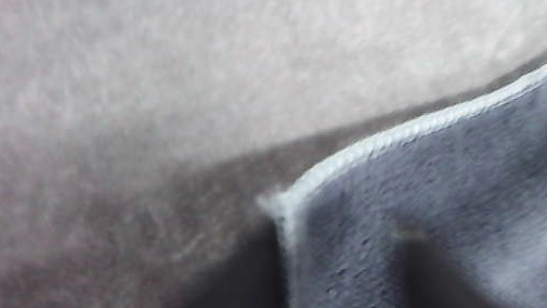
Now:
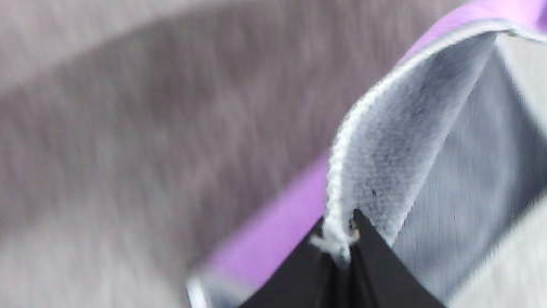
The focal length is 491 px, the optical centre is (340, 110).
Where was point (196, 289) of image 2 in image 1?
out of view
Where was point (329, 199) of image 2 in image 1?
moved
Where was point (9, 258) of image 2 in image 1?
out of view
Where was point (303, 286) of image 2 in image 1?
on the gripper
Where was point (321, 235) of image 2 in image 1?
on the gripper
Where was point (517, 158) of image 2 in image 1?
out of view
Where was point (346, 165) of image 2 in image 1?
moved
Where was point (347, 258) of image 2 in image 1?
on the gripper
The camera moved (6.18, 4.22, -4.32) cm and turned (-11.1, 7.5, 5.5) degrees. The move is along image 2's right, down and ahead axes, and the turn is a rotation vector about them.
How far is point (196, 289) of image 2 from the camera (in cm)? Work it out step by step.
Match in image 1: out of view, so can't triangulate
Estimated depth: about 19.0 cm
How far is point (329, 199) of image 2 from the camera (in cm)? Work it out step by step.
Match in image 1: it moved, so can't triangulate
Estimated depth: about 11.4 cm
